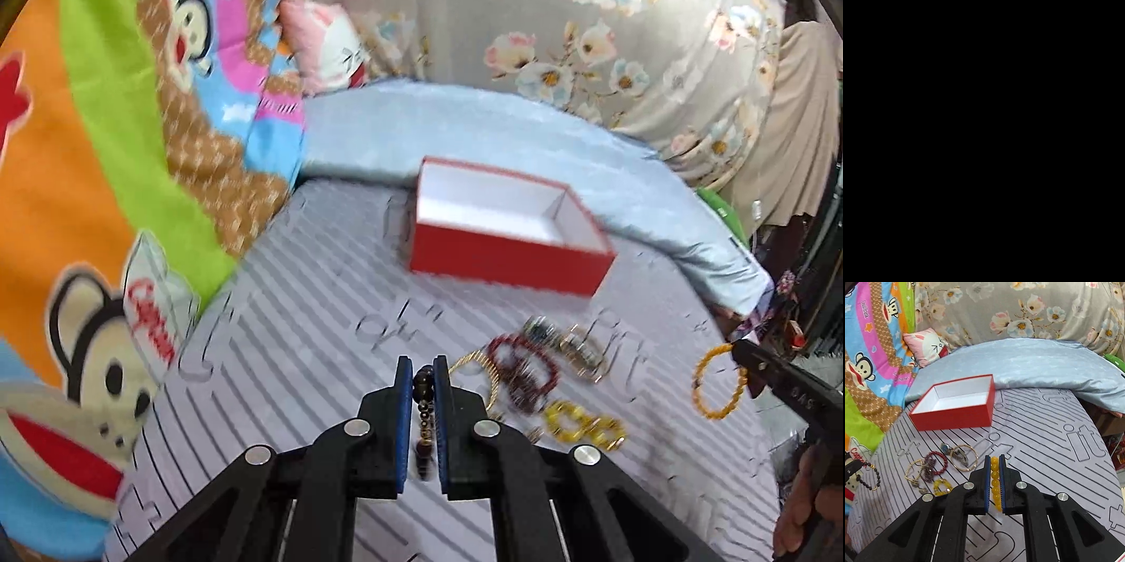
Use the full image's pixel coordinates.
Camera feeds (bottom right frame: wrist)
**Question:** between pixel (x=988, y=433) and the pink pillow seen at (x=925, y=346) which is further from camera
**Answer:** pink pillow seen at (x=925, y=346)

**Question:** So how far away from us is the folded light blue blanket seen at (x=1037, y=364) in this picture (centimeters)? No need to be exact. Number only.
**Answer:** 54

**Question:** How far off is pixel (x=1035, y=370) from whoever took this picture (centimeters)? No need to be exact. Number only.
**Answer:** 48

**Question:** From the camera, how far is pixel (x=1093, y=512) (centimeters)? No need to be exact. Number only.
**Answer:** 12

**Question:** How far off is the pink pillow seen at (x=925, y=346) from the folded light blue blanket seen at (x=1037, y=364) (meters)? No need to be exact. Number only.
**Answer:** 0.85

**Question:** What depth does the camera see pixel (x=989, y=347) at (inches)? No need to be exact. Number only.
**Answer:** 37

